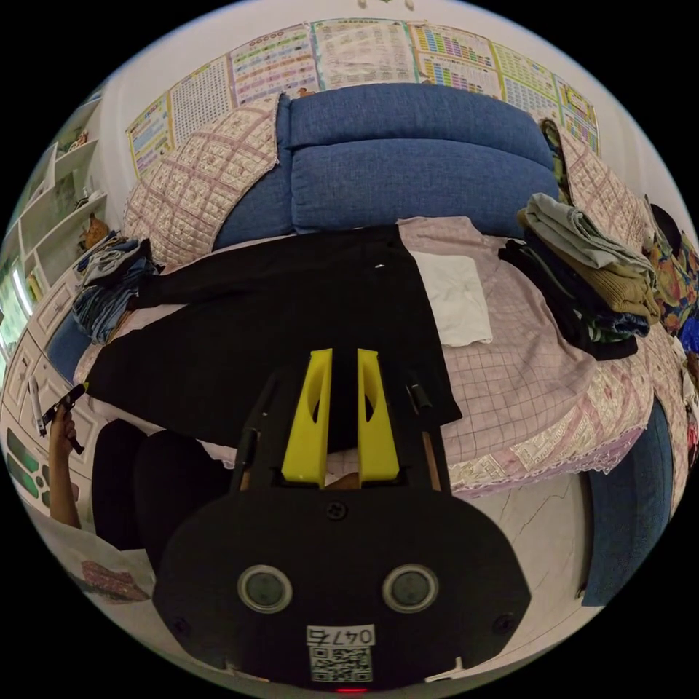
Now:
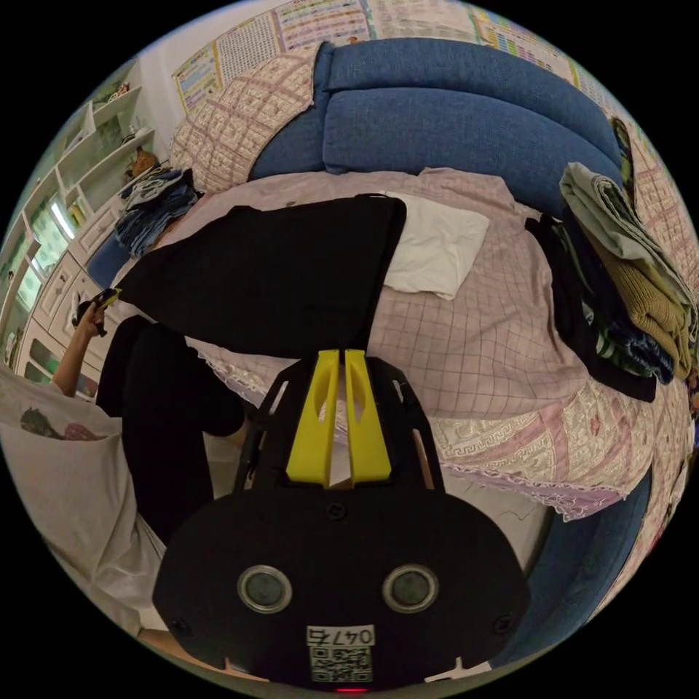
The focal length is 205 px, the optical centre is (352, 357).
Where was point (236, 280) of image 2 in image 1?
[264, 367]
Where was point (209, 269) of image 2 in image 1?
[213, 356]
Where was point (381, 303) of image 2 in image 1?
[446, 363]
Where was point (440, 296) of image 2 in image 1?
[484, 342]
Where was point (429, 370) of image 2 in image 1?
[510, 407]
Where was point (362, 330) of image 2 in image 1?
[447, 392]
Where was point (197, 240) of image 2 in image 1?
[179, 321]
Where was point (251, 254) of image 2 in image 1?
[270, 333]
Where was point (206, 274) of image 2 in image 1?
[212, 363]
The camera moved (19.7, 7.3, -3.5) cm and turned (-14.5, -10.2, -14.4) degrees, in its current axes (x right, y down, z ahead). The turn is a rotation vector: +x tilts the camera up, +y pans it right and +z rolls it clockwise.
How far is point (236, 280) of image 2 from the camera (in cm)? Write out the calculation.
Match in image 1: (264, 367)
Lens distortion: too large to triangulate
Estimated depth ≈ 44.8 cm
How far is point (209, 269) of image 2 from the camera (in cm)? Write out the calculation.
Match in image 1: (213, 356)
Lens distortion: too large to triangulate
Estimated depth ≈ 49.8 cm
